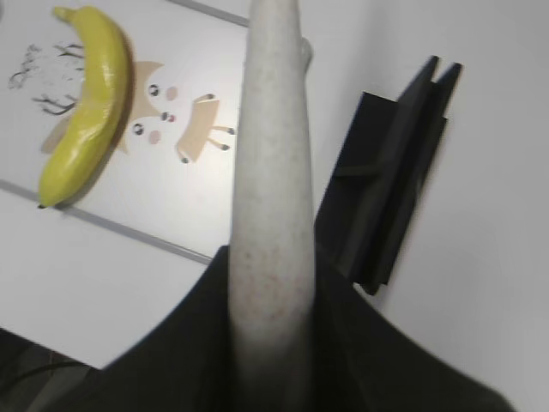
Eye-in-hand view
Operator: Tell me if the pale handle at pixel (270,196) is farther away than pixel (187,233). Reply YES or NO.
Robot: NO
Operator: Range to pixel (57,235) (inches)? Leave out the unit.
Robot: 15.7
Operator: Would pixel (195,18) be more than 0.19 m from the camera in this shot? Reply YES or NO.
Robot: YES
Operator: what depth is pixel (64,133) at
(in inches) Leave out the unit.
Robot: 15.6
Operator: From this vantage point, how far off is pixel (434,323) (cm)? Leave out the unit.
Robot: 36.4
